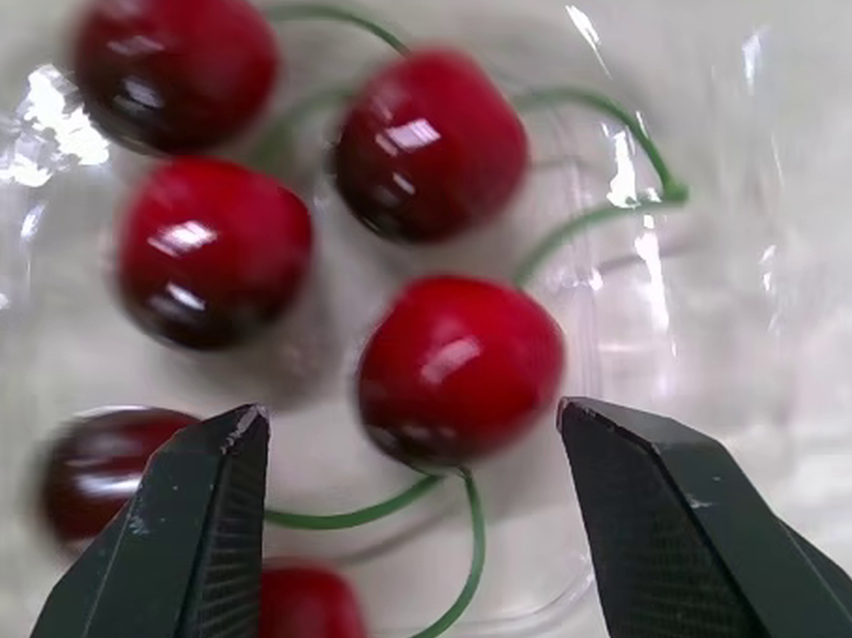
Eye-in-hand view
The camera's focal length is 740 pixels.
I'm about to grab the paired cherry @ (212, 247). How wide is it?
2.9 cm

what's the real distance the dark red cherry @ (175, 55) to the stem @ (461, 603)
9.9 cm

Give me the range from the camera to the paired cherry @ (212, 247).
10.6 cm

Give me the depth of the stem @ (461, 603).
12.7 cm

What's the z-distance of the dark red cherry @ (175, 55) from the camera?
10.7 cm

